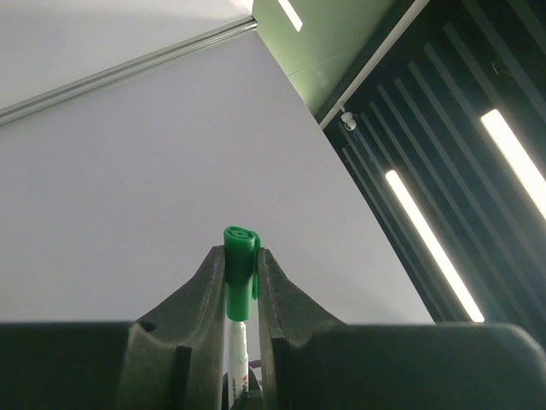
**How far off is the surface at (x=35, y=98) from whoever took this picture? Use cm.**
86.3 centimetres.

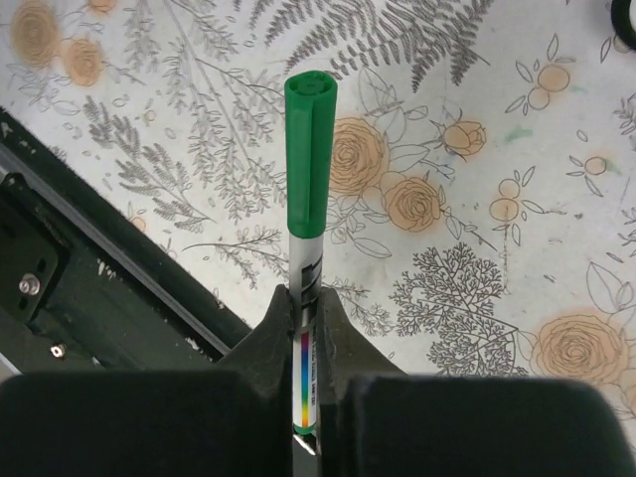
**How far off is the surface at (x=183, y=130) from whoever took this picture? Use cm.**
24.7 centimetres.

